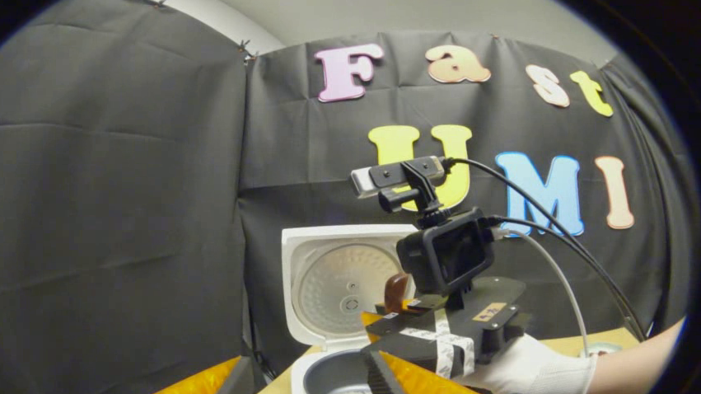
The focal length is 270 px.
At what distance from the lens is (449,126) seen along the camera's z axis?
0.901 m

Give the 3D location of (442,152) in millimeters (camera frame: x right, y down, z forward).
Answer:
(333, -191, 900)

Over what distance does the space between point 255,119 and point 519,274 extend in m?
1.252

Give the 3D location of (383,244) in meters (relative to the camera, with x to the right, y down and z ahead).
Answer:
(0.060, 0.094, 0.462)

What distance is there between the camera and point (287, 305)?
41.9cm

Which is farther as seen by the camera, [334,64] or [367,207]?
[334,64]

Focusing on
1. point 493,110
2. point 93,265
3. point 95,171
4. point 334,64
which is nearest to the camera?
point 93,265

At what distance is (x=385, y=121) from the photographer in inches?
38.19

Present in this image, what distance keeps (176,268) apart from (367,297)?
1.963ft

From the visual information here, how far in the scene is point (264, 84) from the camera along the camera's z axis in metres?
1.113

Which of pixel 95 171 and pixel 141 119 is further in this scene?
pixel 141 119

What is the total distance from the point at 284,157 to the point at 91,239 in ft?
2.488

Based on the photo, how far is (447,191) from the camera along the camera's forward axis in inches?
33.78

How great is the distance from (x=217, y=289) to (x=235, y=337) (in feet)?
0.762

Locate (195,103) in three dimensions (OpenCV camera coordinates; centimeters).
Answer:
(-55.9, -43.7, 82.4)

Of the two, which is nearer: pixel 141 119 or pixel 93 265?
pixel 93 265

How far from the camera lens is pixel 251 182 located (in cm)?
99.8

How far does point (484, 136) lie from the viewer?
2.865 feet

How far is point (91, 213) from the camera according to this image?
43.7 cm

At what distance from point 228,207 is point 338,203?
0.406 metres

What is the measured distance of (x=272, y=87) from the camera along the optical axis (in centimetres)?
110.1

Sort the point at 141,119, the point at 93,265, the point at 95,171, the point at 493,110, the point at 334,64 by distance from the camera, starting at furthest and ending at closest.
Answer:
the point at 334,64, the point at 493,110, the point at 141,119, the point at 95,171, the point at 93,265

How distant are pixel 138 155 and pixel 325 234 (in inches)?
25.75
